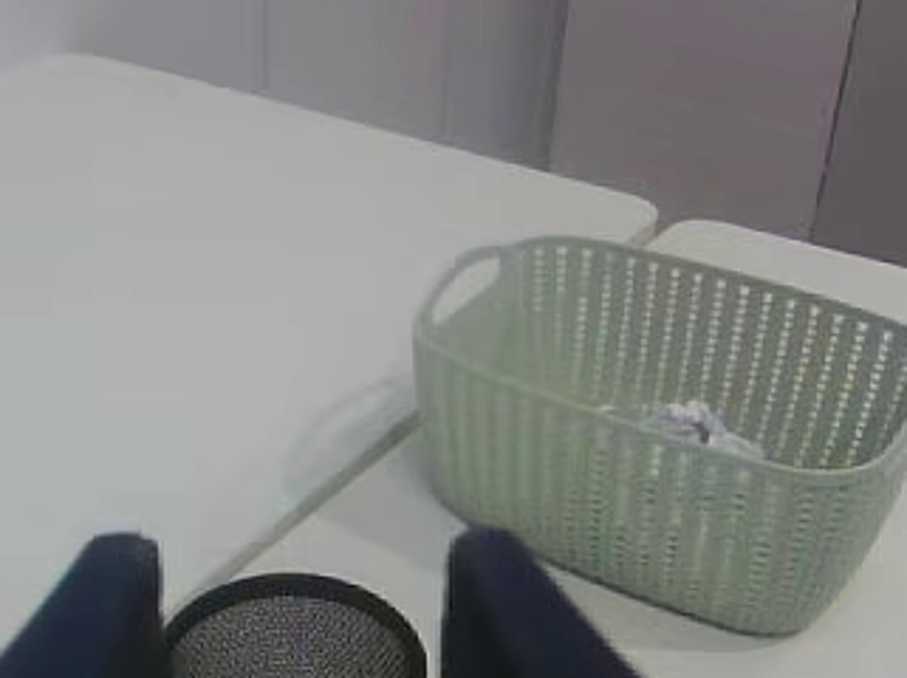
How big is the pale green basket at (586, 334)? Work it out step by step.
True size ≈ 20.4 cm
Edge pixels: (417, 337), (892, 503)
Size in the image = √((892 - 417)² + (503 - 337)²) = 503 px
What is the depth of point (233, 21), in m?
1.514
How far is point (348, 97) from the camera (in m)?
1.745
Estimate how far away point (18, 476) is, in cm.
69.0
